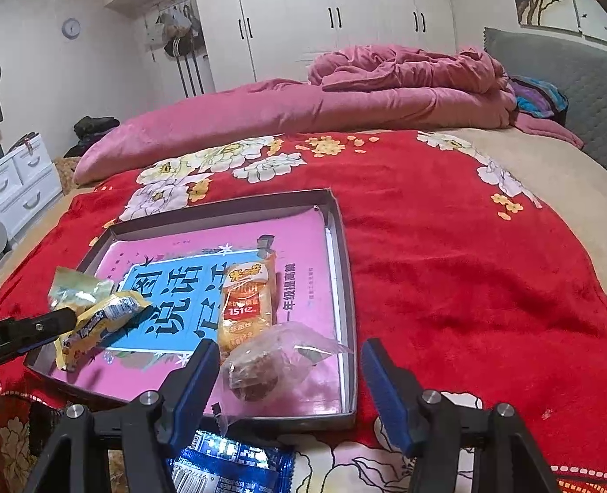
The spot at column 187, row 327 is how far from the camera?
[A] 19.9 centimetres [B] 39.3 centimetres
A
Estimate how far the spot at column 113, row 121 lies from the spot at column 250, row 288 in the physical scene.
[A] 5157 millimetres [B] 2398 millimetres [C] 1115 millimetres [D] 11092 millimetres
B
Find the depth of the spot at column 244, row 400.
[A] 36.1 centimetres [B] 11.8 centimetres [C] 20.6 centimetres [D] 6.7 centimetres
B
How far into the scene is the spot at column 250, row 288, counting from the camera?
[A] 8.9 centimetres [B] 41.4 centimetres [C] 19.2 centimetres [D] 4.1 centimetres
C
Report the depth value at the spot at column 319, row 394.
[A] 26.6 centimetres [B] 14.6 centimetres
B
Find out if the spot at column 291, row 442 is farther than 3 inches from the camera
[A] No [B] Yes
B
